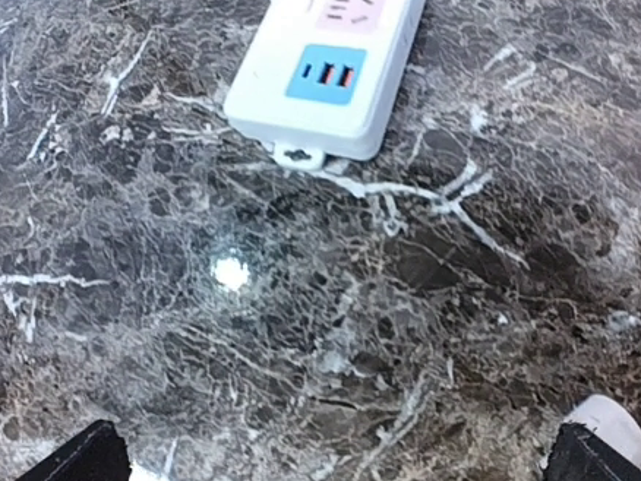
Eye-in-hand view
Is it the surface at (32, 426) or the surface at (483, 377) that's closer to the camera? Answer in a sentence.
From the camera's viewpoint, the closer of the surface at (32, 426) and the surface at (483, 377) is the surface at (483, 377).

Is it the surface at (635, 323) or the surface at (231, 16) that's closer to the camera? Answer in a sentence.
From the camera's viewpoint, the closer of the surface at (635, 323) and the surface at (231, 16) is the surface at (635, 323).

Is it the surface at (152, 5) or the surface at (474, 27) that's closer to the camera? Answer in a sentence.
From the camera's viewpoint, the closer of the surface at (152, 5) and the surface at (474, 27) is the surface at (474, 27).

Estimate depth: the surface at (107, 198). Answer in a sentence.
The surface at (107, 198) appears at a camera distance of 287 mm.

